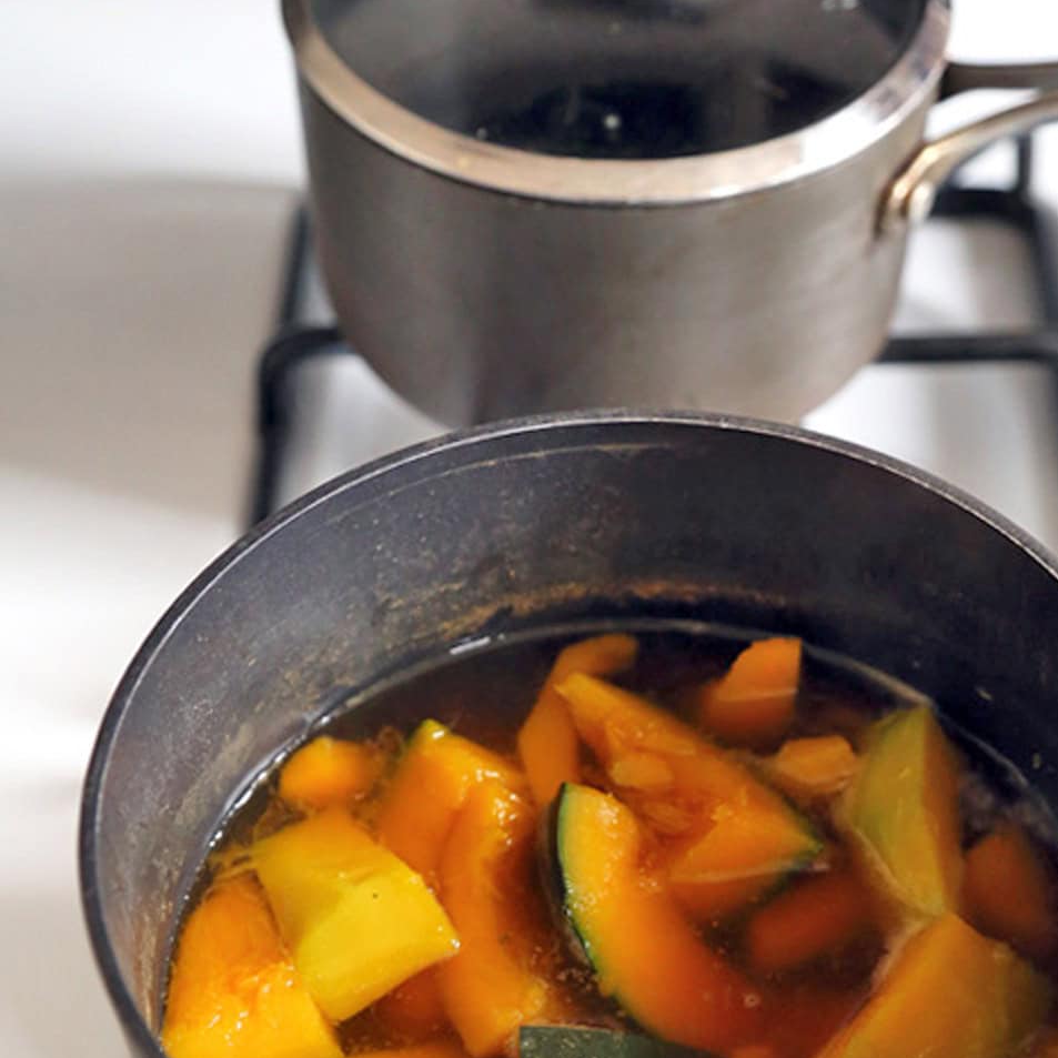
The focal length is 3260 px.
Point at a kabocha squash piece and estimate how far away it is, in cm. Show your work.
Pixel: (644, 930)
Endpoints: (556, 800), (725, 1050)
Apparent size = √((725 - 556)² + (1050 - 800)²) = 302 px
Actual size ≈ 5.4 cm
Distance from the camera = focal length × actual size / apparent size = 3260 × 5.4 / 302 = 58.3 cm
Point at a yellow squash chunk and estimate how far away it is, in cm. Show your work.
Pixel: (496, 924)
Endpoints: (490, 785), (502, 1048)
Apparent size = √((502 - 490)² + (1048 - 785)²) = 263 px
Actual size ≈ 4.7 cm
Distance from the camera = focal length × actual size / apparent size = 3260 × 4.7 / 263 = 58.3 cm
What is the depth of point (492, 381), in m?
0.702
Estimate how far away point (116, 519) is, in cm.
74.1
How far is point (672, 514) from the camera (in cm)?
60.7
